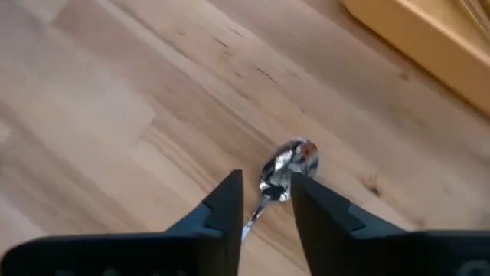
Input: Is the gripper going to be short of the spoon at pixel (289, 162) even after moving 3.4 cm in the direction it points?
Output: Yes
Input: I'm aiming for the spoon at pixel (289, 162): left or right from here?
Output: Right
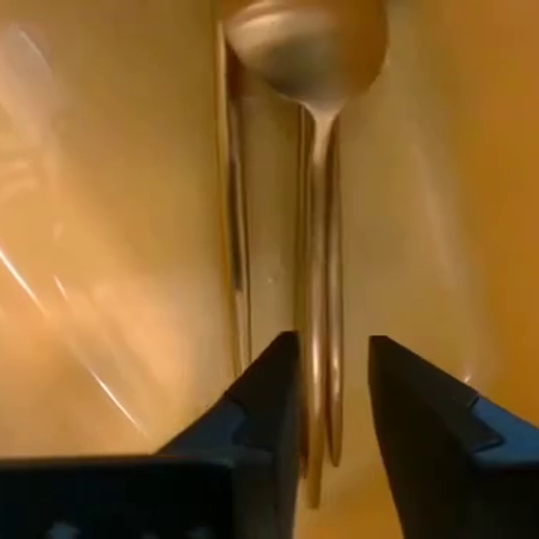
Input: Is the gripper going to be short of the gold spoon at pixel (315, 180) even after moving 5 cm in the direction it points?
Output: No
